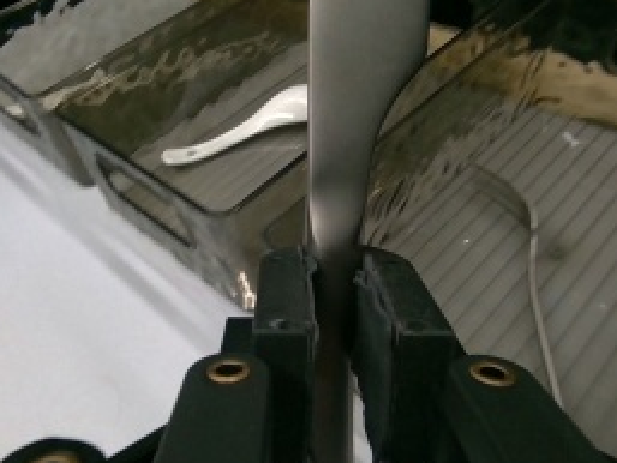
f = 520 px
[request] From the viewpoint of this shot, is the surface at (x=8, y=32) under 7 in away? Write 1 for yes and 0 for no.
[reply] 0
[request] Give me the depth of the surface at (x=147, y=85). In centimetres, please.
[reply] 36.1
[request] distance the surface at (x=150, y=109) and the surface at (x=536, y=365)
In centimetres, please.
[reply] 29.4
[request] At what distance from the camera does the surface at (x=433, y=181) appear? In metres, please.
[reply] 0.307
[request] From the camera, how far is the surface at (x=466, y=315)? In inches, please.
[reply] 10.2
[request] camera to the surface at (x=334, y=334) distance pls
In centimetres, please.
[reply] 8.9
